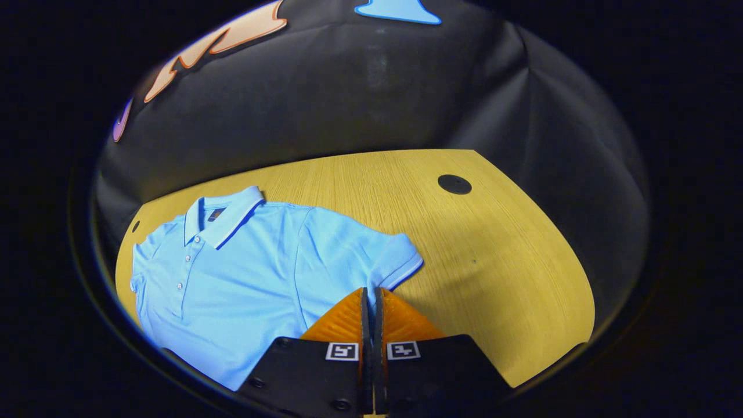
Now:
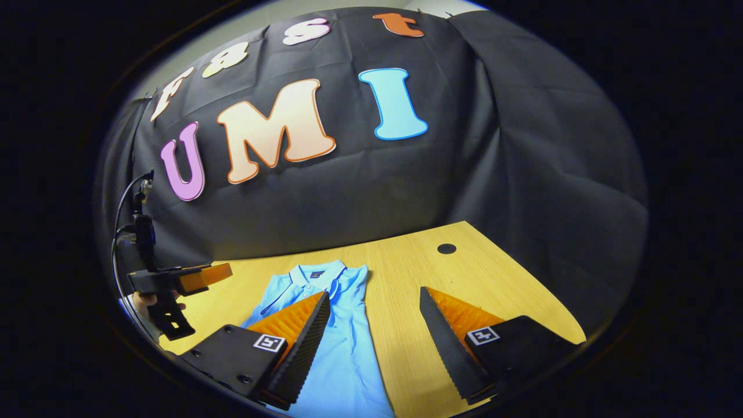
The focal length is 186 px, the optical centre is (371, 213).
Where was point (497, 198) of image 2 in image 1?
[515, 137]
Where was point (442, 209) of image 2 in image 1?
[444, 126]
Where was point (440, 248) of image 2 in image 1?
[443, 181]
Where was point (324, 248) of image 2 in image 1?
[248, 171]
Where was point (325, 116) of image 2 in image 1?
out of view
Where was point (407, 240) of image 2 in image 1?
[382, 161]
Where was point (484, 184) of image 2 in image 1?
[505, 113]
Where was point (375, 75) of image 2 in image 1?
out of view
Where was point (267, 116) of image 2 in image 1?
out of view
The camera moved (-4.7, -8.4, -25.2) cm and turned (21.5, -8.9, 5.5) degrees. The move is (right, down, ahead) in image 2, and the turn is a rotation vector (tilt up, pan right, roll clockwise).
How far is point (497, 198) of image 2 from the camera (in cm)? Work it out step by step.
In image 1: (515, 137)
Lens distortion: too large to triangulate
Depth by eye ≈ 65.0 cm
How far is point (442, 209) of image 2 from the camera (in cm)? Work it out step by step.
In image 1: (444, 126)
Lens distortion: too large to triangulate
Depth by eye ≈ 63.5 cm
